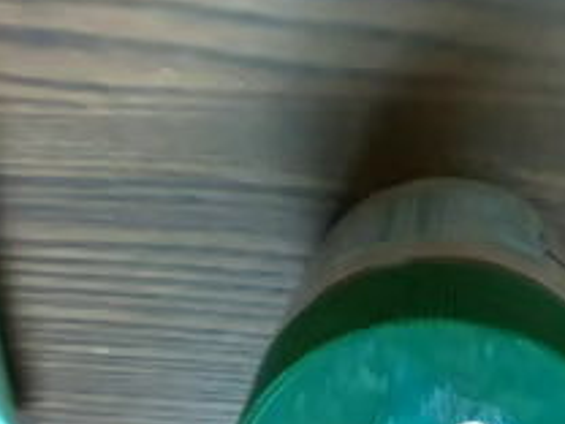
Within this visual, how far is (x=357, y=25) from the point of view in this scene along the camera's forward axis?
19.4 centimetres

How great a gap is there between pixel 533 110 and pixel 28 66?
114 mm

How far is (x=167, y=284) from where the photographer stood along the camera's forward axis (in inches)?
8.69

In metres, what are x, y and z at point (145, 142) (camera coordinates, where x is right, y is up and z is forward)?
(-0.030, 0.016, 0.212)

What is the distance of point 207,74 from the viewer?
20.4cm

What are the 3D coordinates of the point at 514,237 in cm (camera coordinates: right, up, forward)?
(4.3, -0.5, 15.8)

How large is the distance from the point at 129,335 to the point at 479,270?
0.116 m

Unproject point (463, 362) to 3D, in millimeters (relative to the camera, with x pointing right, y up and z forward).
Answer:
(25, -21, 118)

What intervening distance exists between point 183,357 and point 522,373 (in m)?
0.123

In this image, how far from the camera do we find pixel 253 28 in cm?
19.9

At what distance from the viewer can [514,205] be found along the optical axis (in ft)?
0.621

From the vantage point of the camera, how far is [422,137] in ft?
0.650

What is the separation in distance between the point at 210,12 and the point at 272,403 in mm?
104

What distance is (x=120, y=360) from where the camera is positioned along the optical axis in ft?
0.752

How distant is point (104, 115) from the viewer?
0.212 metres

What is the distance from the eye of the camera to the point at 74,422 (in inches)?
9.33

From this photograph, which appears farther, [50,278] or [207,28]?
[50,278]

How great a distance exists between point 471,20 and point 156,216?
0.284 feet

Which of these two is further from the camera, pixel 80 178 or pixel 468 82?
pixel 80 178

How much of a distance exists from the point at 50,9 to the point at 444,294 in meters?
0.123
